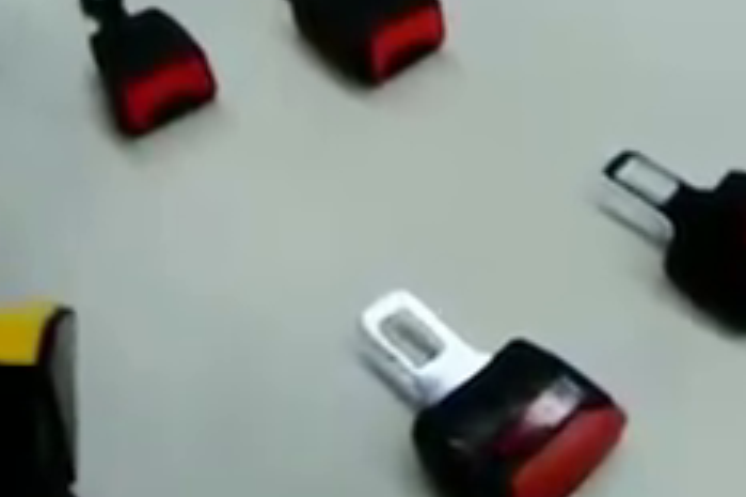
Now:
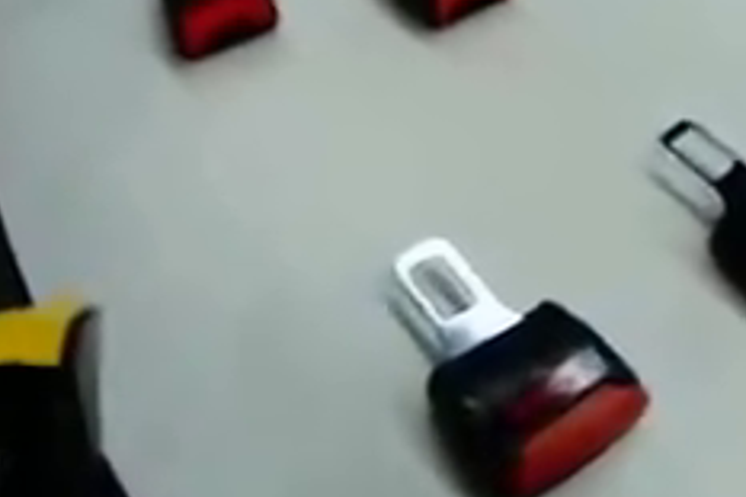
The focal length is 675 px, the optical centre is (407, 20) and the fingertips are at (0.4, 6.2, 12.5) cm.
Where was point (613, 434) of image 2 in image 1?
[595, 458]
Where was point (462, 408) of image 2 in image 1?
[449, 449]
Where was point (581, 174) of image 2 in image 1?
[530, 214]
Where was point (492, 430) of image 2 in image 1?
[485, 465]
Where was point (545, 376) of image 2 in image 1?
[524, 410]
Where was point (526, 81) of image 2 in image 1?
[465, 128]
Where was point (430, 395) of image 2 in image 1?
[415, 441]
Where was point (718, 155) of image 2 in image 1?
[662, 180]
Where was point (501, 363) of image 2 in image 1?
[480, 403]
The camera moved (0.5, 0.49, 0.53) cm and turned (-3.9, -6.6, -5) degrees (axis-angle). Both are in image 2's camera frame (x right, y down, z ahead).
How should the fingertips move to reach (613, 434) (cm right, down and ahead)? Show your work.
Same point in image 1: (595, 458)
Lens distortion: too large to triangulate
Depth by eye ≈ 15.2 cm
Right of the camera ≈ 5.6 cm
Down from the camera ≈ 11.2 cm
From the fingertips = (right, down, depth) − fingertips = (5.6, 11.2, 15.2) − (0.4, 6.2, 12.5) = (5.2, 5.0, 2.7) cm
Between the fingers? no
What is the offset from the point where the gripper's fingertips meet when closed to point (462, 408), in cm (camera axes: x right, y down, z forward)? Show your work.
Same point in image 1: (449, 449)
Lens distortion: too large to triangulate
Depth by eye ≈ 15.3 cm
Right of the camera ≈ 1.4 cm
Down from the camera ≈ 10.0 cm
From the fingertips = (right, down, depth) − fingertips = (1.4, 10.0, 15.3) − (0.4, 6.2, 12.5) = (1.0, 3.8, 2.8) cm
Between the fingers? no
